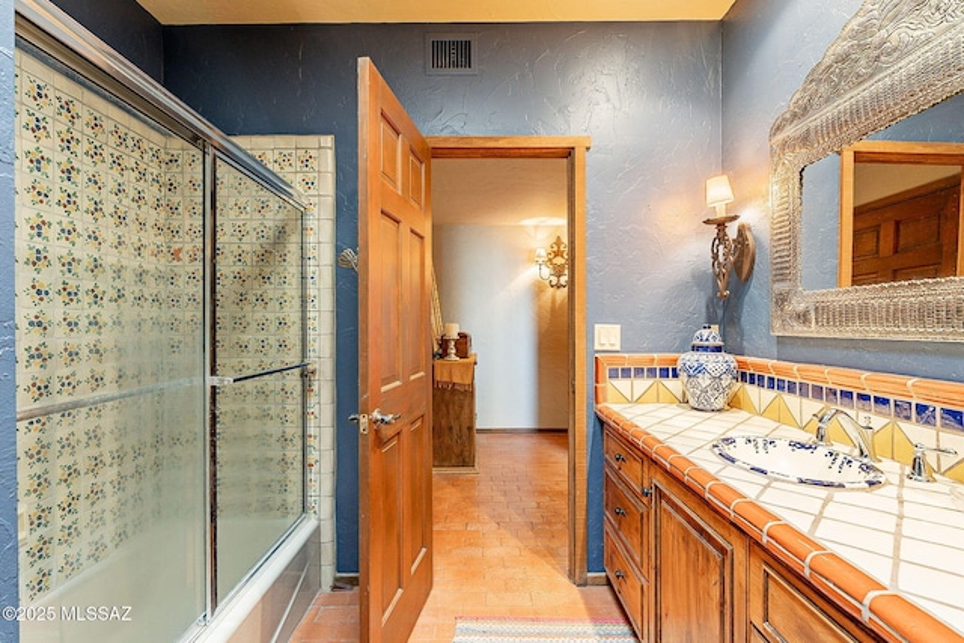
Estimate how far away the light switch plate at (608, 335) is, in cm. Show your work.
Opposite edges: (593, 337), (621, 337)
Real span ≈ 13.2 cm
Span in pixels = 621 - 593 = 28 px
Focal length ≈ 420 px
Distance = focal length · real span / span in pixels = 420 · 13.2 / 28 = 198.0 cm
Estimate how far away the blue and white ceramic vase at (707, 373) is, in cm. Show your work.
Opposite edges: (707, 324), (707, 411)
Real span ≈ 34.9 cm
Span in pixels = 411 - 324 = 87 px
Distance = focal length · real span / span in pixels = 420 · 34.9 / 87 = 168.5 cm
